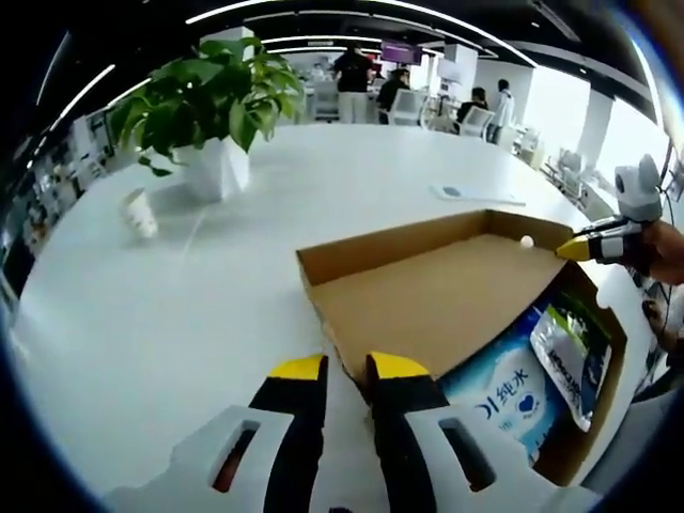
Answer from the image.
[request] How far from the camera would you say pixel x=525, y=364 is? (Unit: cm)
[reply] 12.8 centimetres
[request] Is pixel x=473, y=259 located more distant from the camera compared to pixel x=275, y=102?
[reply] No
[request] Can you tell me whether pixel x=508, y=123 or pixel x=325, y=265 is closer to the camera?
[reply] Pixel x=325, y=265
[request] What is the distance between the camera and pixel x=217, y=182? (Unit: cm)
[reply] 35.0 centimetres
[request] In the actual world, pixel x=325, y=265 is how far from pixel x=525, y=364? (Unit: cm)
[reply] 21.1 centimetres
[request] How far is pixel x=522, y=158 from where the picture was taken? (Unit: cm)
[reply] 327.4 centimetres
